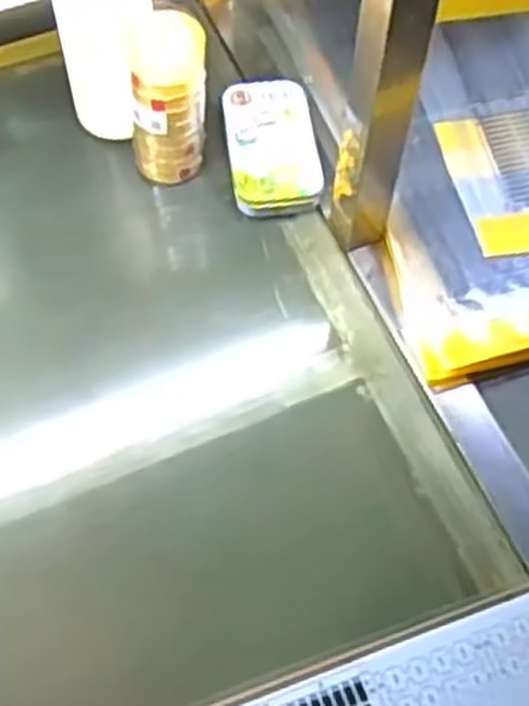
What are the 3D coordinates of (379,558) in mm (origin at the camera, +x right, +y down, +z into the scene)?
(68, 122, 557)

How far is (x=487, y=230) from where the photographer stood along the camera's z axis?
25.71 inches

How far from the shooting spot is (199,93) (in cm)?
61.3

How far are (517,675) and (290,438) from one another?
18.5 centimetres

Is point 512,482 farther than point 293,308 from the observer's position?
No

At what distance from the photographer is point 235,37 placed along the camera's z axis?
77.8cm

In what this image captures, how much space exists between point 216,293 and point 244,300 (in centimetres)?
2.2

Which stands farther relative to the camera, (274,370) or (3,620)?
(274,370)

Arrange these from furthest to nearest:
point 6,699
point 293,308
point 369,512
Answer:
point 293,308, point 369,512, point 6,699

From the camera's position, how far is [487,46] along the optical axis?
2.428 feet

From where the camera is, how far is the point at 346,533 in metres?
0.561

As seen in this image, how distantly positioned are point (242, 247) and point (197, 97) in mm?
110

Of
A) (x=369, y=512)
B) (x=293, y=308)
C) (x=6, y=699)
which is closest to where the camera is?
(x=6, y=699)

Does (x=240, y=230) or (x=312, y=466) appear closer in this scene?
(x=312, y=466)

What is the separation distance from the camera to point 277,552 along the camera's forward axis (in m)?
0.554

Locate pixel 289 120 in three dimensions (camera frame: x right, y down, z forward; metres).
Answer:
(0.018, -0.166, 0.657)

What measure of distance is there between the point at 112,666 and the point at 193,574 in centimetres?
6.8

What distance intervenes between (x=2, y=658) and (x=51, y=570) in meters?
0.054

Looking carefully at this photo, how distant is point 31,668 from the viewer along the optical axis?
0.516 meters

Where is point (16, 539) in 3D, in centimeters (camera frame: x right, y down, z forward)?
(-14.5, 10.9, 53.9)

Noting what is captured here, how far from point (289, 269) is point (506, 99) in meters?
0.229

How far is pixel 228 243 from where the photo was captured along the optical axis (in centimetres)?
66.4

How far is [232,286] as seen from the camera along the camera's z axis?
65.1cm
